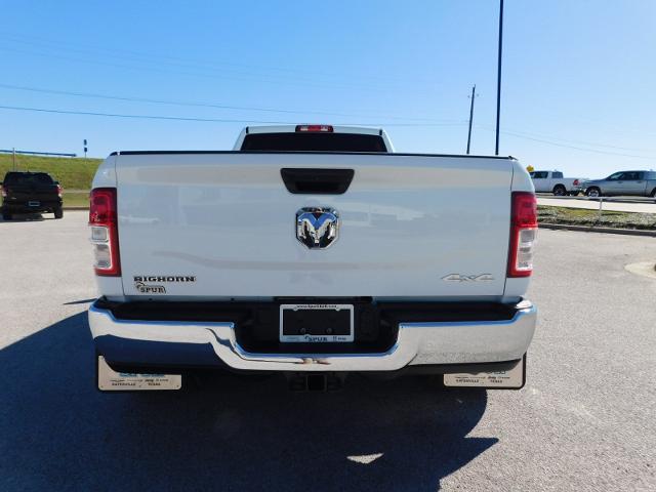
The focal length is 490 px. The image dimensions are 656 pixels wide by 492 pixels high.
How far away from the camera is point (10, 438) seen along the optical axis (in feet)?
9.14

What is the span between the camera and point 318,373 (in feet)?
8.09

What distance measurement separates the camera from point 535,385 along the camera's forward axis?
3.61 metres

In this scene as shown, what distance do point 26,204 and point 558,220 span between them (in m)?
19.3

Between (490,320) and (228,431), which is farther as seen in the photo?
(228,431)

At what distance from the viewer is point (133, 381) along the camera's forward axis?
2654mm

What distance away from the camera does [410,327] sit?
2375 mm

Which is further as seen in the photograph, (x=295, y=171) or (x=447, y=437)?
(x=447, y=437)

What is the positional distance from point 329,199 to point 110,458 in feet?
5.83

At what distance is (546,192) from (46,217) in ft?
112

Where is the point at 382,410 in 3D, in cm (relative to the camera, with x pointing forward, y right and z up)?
(319, 36, -107)

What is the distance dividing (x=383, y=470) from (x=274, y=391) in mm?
1200

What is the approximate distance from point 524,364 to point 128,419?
7.87 feet

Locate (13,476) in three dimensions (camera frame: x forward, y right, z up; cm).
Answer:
(241, -154, -113)

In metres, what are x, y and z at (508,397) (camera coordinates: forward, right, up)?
(3.44, 1.26, -1.06)

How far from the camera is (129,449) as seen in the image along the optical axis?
106 inches

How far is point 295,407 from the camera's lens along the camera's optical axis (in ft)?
10.6

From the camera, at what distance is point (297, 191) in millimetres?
2406

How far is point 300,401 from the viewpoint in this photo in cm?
331

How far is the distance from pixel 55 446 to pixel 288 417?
51.2 inches

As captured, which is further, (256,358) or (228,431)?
(228,431)
